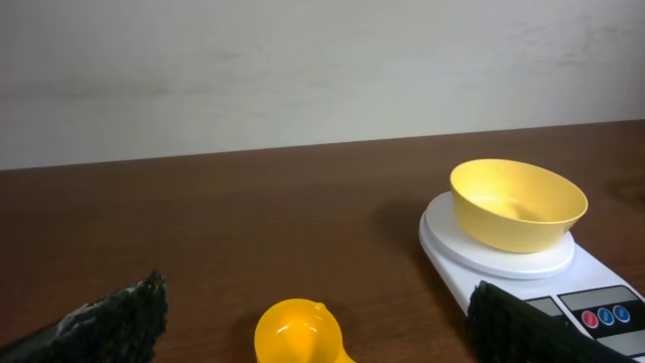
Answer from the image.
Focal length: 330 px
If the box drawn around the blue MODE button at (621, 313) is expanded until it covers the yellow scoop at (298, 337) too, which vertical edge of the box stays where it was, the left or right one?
right
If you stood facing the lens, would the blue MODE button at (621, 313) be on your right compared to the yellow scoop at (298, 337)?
no
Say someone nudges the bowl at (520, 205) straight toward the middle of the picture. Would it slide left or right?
left
